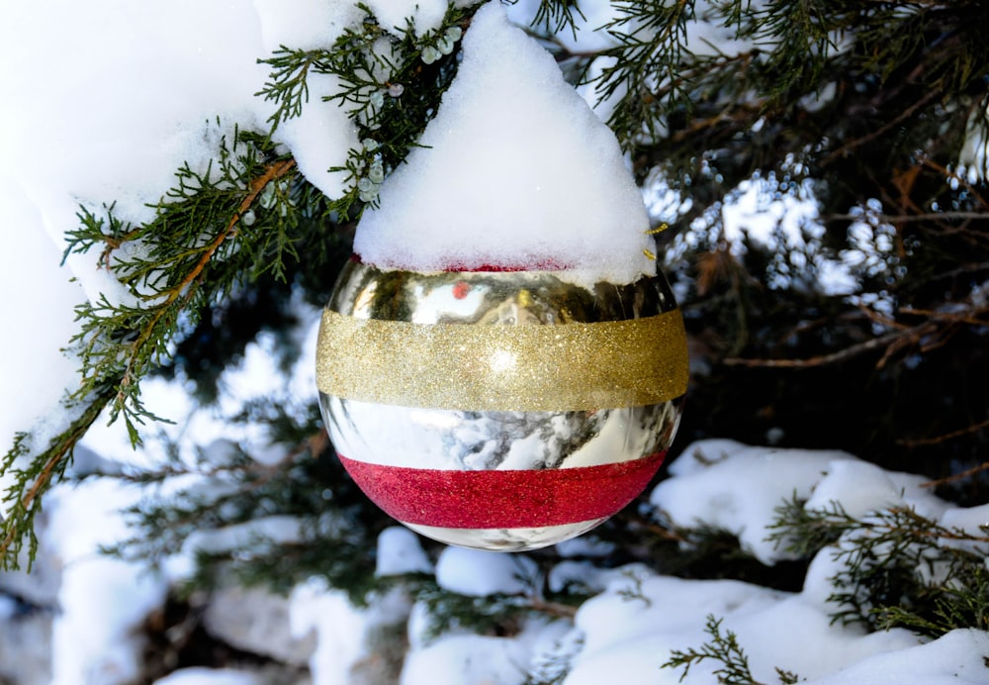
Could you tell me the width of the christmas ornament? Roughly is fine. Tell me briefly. The christmas ornament: about 116 mm.
